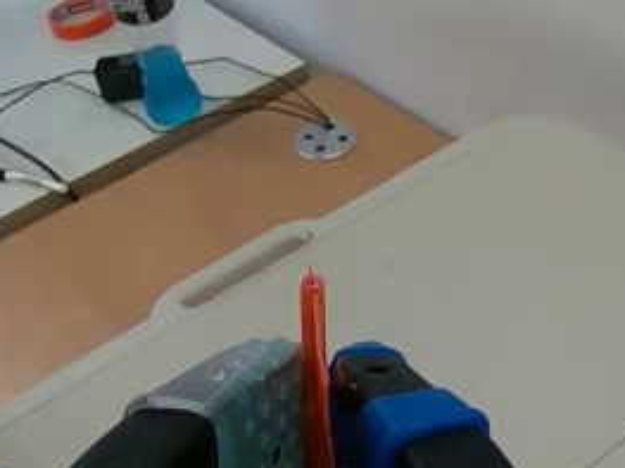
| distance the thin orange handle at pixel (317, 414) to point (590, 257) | 50.7 centimetres |
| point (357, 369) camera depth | 11.9 centimetres |
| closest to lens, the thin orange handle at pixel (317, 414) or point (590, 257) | the thin orange handle at pixel (317, 414) |
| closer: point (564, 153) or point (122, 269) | point (564, 153) |
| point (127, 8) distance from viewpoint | 110.5 centimetres |
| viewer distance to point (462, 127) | 107.3 centimetres |
